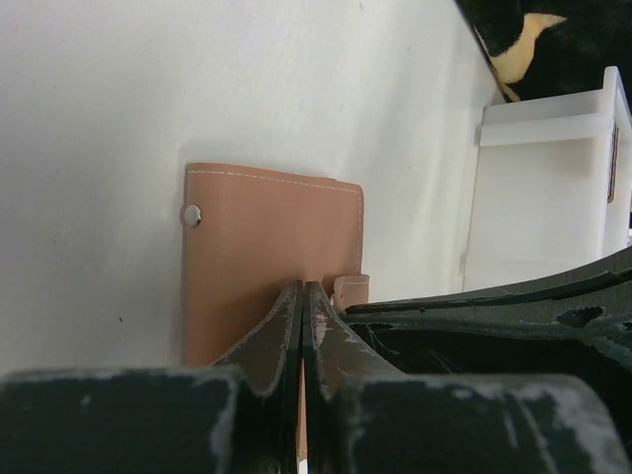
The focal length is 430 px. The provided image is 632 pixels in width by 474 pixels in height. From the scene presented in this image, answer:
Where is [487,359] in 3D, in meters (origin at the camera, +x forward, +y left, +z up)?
(0.114, -0.046, -0.033)

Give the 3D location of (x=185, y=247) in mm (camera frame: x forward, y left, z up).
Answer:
(131, 40, -3)

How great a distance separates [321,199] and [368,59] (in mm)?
84

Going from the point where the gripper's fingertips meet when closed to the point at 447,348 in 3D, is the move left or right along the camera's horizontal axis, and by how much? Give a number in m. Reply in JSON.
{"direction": "right", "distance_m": 0.042}

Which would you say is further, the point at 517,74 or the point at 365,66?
the point at 517,74

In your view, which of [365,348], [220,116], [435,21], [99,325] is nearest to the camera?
[365,348]

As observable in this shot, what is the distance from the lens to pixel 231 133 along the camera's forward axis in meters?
0.144

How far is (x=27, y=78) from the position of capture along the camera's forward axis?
0.325ft

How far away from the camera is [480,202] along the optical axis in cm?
29.4

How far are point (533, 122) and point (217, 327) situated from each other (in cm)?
24.3

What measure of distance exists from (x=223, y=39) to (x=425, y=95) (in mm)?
138

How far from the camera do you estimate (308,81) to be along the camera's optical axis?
0.170 metres

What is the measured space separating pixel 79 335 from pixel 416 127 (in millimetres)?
192

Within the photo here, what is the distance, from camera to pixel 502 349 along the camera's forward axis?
4.35 inches

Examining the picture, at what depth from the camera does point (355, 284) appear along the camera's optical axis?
0.175m

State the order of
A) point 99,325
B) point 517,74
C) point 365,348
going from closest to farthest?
1. point 365,348
2. point 99,325
3. point 517,74

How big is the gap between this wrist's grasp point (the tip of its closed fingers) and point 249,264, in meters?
0.023

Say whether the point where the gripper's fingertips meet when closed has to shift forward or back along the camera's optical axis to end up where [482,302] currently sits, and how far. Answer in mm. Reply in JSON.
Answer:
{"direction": "back", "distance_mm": 22}

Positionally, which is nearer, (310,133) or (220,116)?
(220,116)

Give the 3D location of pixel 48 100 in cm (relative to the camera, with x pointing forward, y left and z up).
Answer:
(10.3, 6.6, 3.4)

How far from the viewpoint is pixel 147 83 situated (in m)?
0.121

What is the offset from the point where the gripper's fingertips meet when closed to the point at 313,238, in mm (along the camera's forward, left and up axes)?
(8, -4, 19)

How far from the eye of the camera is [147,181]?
0.404 feet

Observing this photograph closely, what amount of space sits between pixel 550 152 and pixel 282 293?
8.60 inches

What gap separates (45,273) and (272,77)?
0.099m

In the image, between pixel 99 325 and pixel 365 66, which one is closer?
pixel 99 325

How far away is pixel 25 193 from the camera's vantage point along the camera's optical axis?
10.0cm
